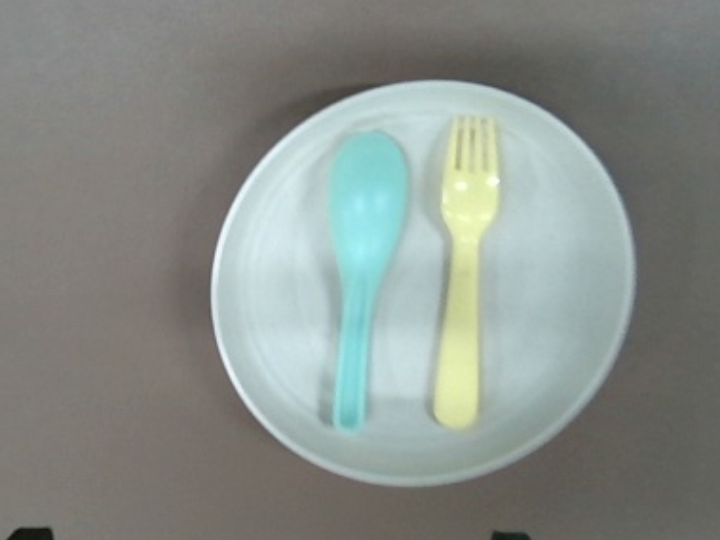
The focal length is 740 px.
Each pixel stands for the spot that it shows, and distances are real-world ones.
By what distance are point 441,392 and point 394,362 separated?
0.03m

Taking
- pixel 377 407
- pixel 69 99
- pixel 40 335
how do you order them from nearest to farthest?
pixel 69 99 → pixel 40 335 → pixel 377 407

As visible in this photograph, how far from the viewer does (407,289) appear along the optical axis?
0.37m

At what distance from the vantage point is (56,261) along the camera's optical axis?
345 millimetres

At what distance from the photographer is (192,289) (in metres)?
0.36

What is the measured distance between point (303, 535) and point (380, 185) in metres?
0.20

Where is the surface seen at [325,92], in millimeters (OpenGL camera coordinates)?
(-16, 81, -339)

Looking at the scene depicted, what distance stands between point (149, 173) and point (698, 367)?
0.981 ft

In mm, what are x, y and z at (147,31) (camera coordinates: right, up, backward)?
(-93, 104, -322)

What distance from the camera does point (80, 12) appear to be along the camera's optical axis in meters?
0.32

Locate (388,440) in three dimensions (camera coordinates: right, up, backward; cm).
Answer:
(1.5, -9.0, -38.6)

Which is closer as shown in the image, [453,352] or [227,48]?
[227,48]

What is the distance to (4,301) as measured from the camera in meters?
0.35

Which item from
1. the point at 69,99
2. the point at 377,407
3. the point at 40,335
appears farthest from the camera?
the point at 377,407

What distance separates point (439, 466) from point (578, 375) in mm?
85

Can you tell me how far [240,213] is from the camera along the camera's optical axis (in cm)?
33.2

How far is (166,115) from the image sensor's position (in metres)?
0.33

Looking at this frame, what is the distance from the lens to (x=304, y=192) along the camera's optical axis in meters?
0.35

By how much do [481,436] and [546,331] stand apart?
64 millimetres

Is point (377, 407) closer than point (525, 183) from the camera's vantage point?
No

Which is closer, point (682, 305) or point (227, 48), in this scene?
point (227, 48)

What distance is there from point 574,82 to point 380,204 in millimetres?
108

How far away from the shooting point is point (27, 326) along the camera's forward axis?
352mm
